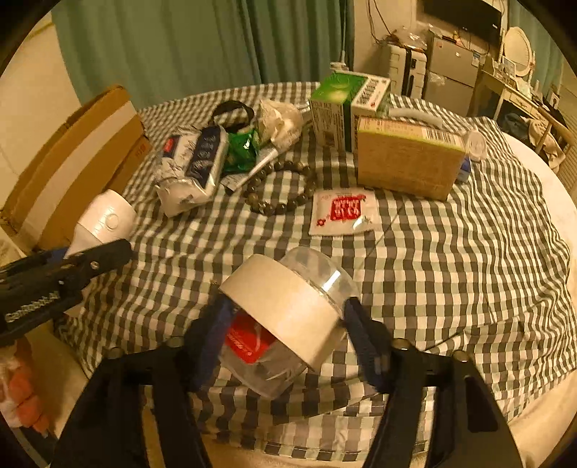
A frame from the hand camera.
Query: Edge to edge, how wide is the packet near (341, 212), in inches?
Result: 2.5 inches
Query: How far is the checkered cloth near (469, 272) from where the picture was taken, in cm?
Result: 15.5 centimetres
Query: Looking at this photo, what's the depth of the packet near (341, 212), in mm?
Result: 201 millimetres
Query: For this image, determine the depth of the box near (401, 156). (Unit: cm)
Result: 17.4 centimetres
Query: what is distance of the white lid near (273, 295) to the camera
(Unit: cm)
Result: 9.1 centimetres
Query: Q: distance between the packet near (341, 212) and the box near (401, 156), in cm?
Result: 7.9 centimetres
